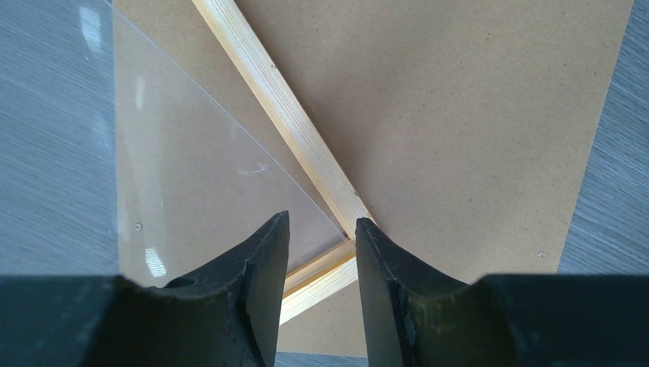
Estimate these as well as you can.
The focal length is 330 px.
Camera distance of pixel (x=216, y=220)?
About 21.9 centimetres.
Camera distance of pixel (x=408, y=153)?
About 21.3 centimetres.
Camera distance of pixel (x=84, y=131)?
About 20.8 centimetres.
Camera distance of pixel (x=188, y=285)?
About 7.1 centimetres.
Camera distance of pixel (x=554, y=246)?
About 22.9 centimetres.
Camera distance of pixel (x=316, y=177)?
About 19.8 centimetres.
